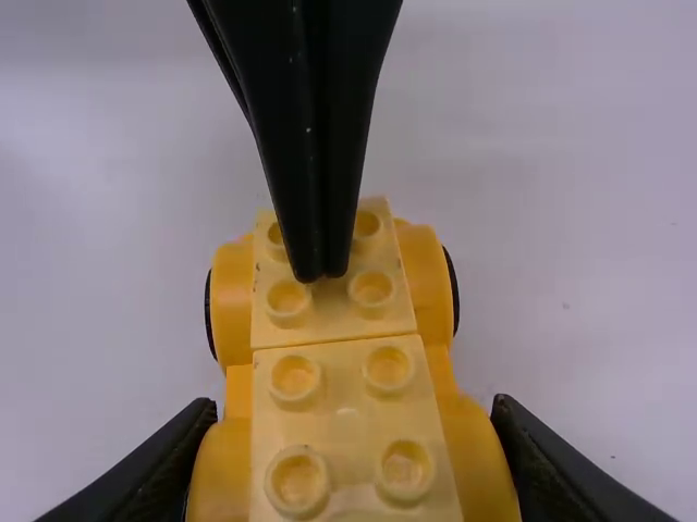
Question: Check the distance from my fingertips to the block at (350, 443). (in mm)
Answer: roughly 29 mm

